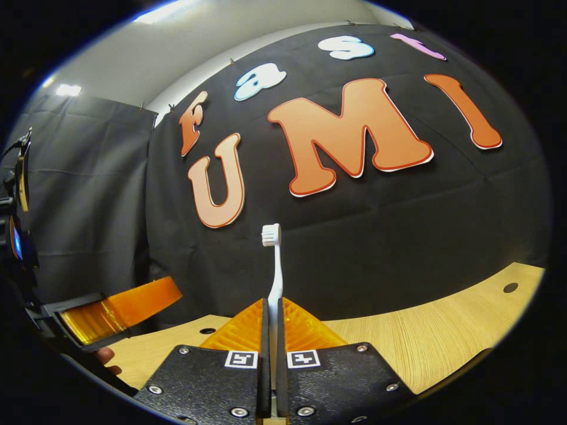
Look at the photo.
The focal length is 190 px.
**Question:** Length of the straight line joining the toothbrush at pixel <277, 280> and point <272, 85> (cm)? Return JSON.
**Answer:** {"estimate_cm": 68.1}

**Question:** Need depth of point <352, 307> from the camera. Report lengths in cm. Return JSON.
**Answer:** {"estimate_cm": 40.7}

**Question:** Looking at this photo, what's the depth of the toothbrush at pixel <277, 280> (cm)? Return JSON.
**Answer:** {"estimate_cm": 16.0}

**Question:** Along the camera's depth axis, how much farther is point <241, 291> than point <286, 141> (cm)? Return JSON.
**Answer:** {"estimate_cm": 7.7}

